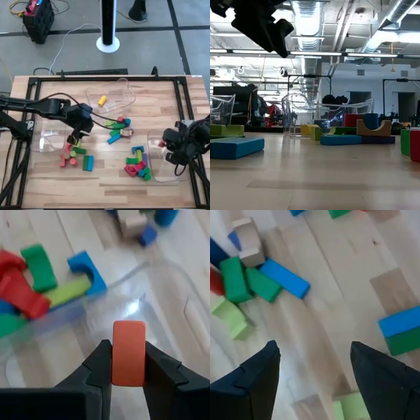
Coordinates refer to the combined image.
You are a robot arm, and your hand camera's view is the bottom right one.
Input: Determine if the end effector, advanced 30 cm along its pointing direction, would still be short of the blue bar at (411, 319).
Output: no
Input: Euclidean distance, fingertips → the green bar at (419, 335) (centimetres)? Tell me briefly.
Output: The green bar at (419, 335) is located 19.7 cm from the end effector's fingertips.
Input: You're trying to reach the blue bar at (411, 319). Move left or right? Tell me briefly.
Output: Aligning the TCP with the blue bar at (411, 319) requires a shift to the right.
